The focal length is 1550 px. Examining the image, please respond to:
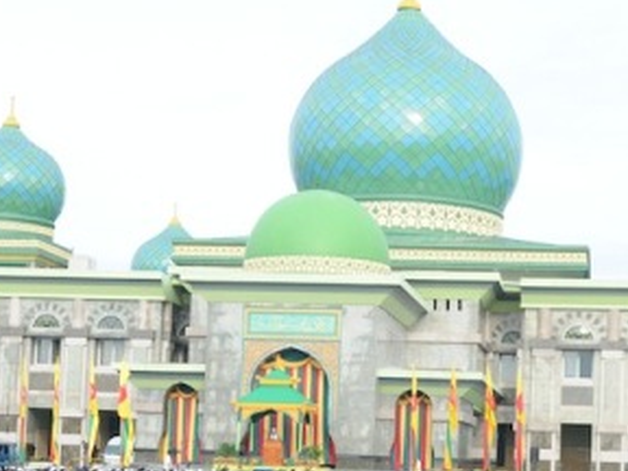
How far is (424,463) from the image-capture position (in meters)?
37.3

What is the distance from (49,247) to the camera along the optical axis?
1796 inches

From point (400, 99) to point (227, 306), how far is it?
351 inches

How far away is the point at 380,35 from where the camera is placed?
4534 cm

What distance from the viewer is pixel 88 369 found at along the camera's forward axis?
41304mm

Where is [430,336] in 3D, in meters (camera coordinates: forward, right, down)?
(41.03, 3.10, 2.70)

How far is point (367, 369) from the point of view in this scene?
37.1 meters

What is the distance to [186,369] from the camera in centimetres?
3886

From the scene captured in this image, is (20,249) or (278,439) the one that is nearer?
(278,439)

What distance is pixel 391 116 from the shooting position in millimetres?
43312

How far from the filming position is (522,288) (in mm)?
39949

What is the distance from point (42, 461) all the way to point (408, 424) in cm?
1046

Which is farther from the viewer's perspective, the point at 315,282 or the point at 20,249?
the point at 20,249

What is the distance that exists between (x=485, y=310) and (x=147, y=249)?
1454cm

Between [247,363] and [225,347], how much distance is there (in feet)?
2.12

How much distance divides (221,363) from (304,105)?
34.1 feet

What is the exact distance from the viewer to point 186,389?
39.2 meters

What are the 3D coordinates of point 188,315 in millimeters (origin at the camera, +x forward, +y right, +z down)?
(43539, -3483, 2230)

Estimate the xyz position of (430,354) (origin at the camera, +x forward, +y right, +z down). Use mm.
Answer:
(40915, 3095, 3152)

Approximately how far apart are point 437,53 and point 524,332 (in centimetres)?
912
